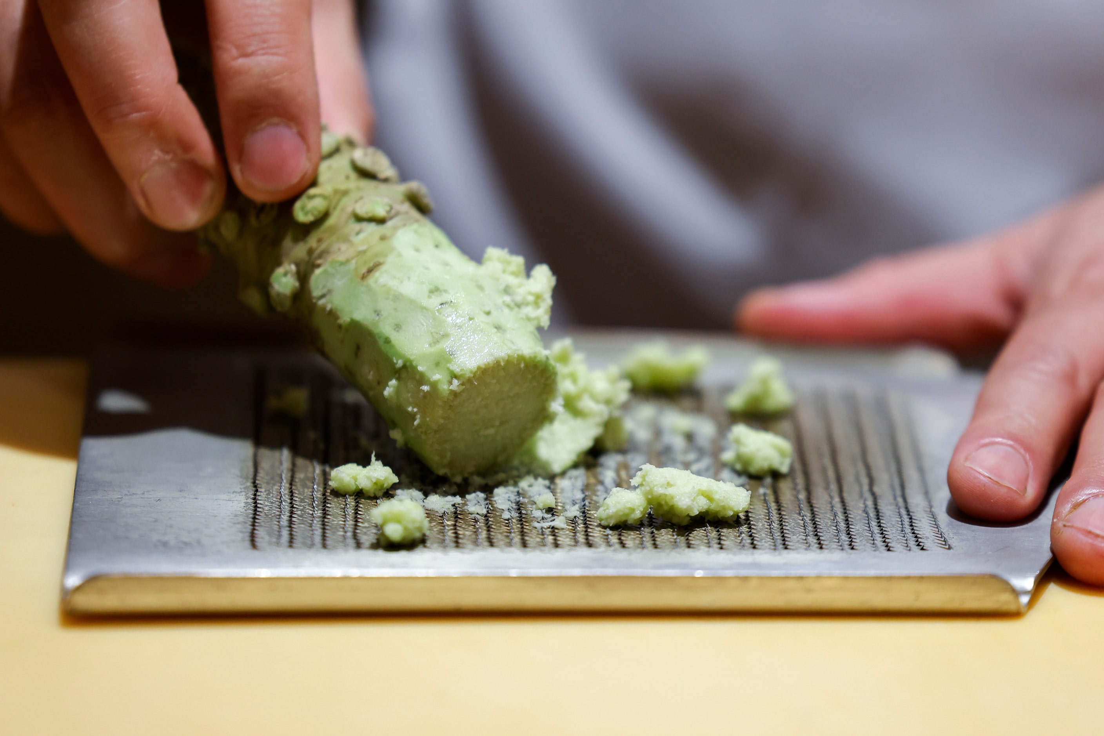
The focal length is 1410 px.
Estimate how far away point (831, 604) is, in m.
0.196
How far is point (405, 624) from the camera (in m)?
0.191
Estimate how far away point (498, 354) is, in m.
0.205
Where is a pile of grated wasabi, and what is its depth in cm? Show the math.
Position in the image: (674, 498)
Endpoints: (602, 503), (751, 494)
Apparent size = sqrt((751 - 602)**2 + (503 - 494)**2) = 149 px
True size ~ 2.2 cm
Depth = focal length * true size / apparent size = 1410 * 2.2 / 149 = 20.8 cm
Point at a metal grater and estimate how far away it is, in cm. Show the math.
Position in the image: (321, 550)
Endpoints: (76, 497), (1050, 503)
Apparent size = sqrt((1050 - 76)**2 + (503 - 497)**2) = 974 px
True size ~ 14.4 cm
Depth = focal length * true size / apparent size = 1410 * 14.4 / 974 = 20.8 cm
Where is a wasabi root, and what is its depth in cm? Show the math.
Position in the image: (402, 307)
Endpoints: (233, 191), (538, 426)
Apparent size = sqrt((538 - 233)**2 + (426 - 191)**2) = 385 px
True size ~ 5.8 cm
Depth = focal length * true size / apparent size = 1410 * 5.8 / 385 = 21.2 cm
